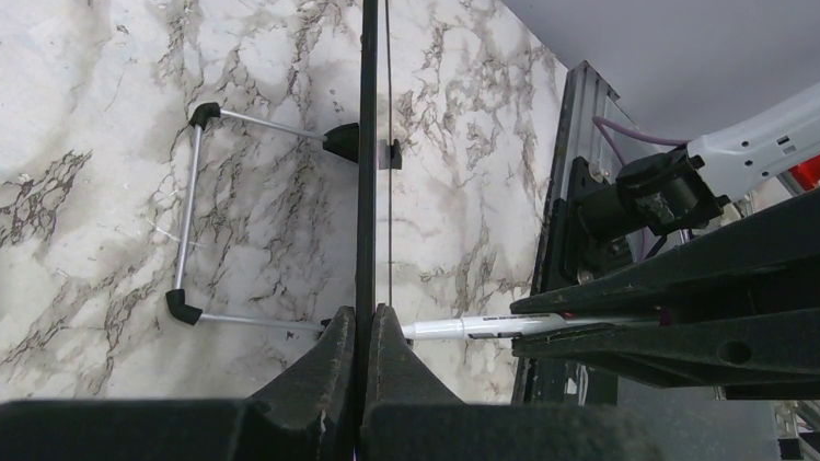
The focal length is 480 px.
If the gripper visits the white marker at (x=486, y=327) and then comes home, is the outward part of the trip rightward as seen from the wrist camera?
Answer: Yes.
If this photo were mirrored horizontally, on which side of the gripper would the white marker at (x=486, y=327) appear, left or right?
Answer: Left.
